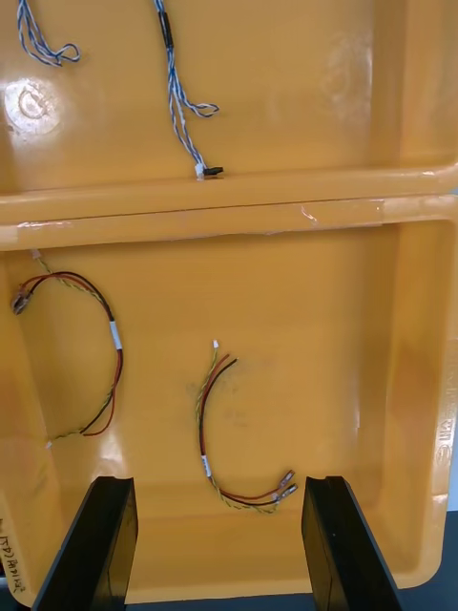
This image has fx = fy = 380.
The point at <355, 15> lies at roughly 24.2 centimetres from the camera.
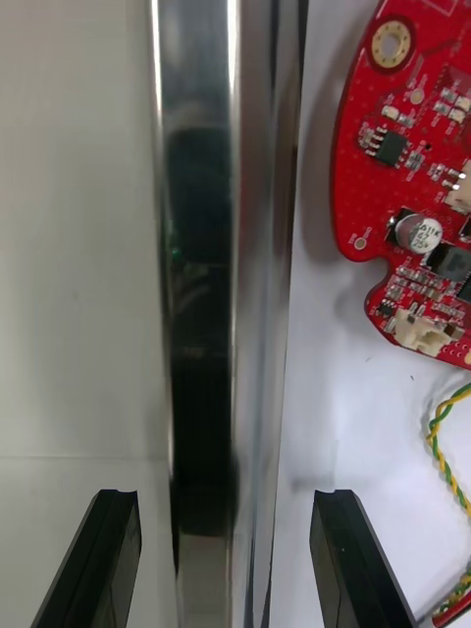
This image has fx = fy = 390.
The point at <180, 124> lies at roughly 4.8 centimetres from the camera.
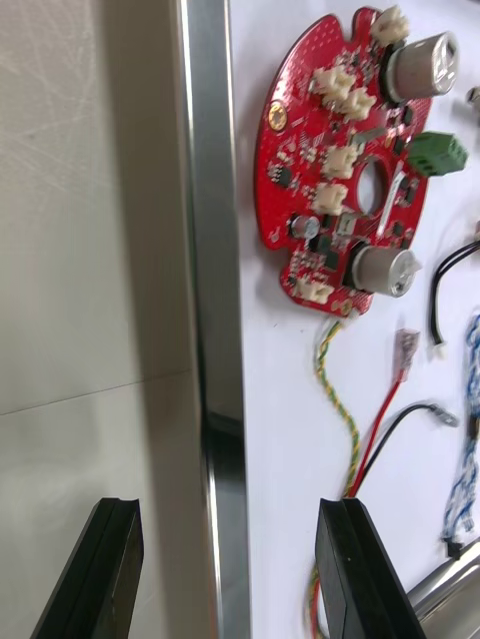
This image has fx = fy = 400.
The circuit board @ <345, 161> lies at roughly 11.3 centimetres from the camera.
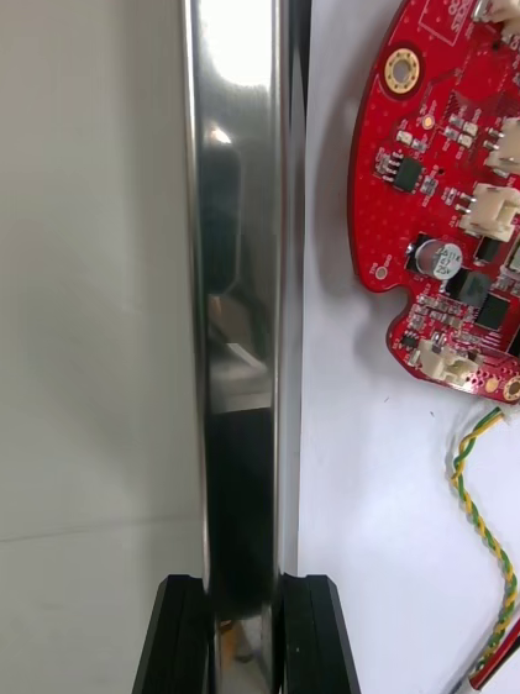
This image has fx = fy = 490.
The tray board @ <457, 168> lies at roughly 10.3 centimetres from the camera.
